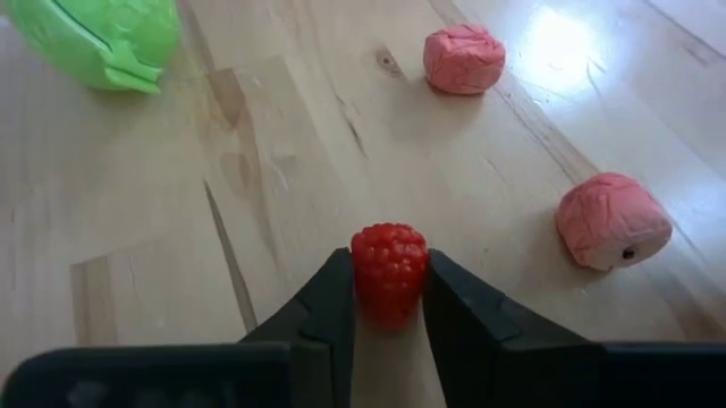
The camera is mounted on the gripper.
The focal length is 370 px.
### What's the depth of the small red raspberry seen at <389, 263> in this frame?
about 9.5 centimetres

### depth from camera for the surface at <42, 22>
about 11.2 centimetres

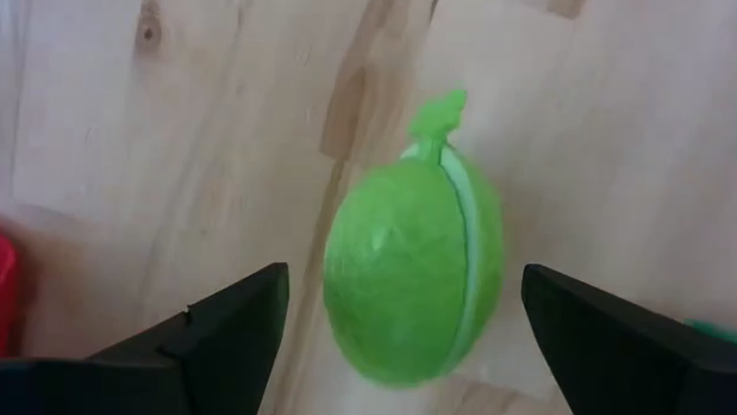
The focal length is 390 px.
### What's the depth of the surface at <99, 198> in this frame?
about 16.8 centimetres

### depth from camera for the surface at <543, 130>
about 15.8 centimetres

